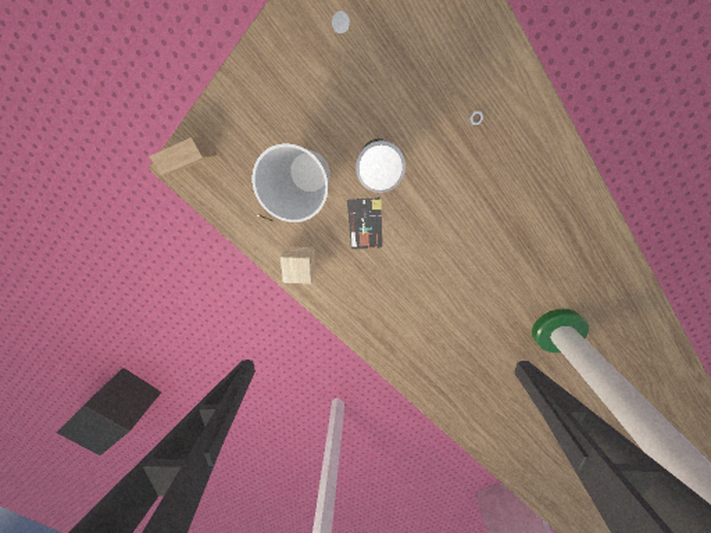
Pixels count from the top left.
In this photo, does the cup located at <290, 182> lie less than 58 cm from the point the shot was taken from? Yes.
Please tell me the depth of the can located at <381, 165> as seen from the camera. [cm] Answer in a sentence. The can located at <381, 165> is at a depth of 29.7 cm.
Does the camera see the card located at <365, 222> from a shorter distance than the coin located at <340, 22>? No.
I want to know how far the nut located at <479, 120> is from the camera. [cm] Answer in a sentence. The scene depth at the nut located at <479, 120> is 38.4 cm.
how far away is the block located at <297, 264> from the camera in this shot
[cm] Tell me briefly. The depth of the block located at <297, 264> is 45.0 cm.
Camera distance of point <533, 357> (cm)? Tell me briefly. The scene depth at point <533, 357> is 56.5 cm.
What margin of depth does point <170, 325> have over point <549, 185> (cm)? Answer in a sentence. From the camera, point <170, 325> is more distant than point <549, 185> by 113.8 cm.
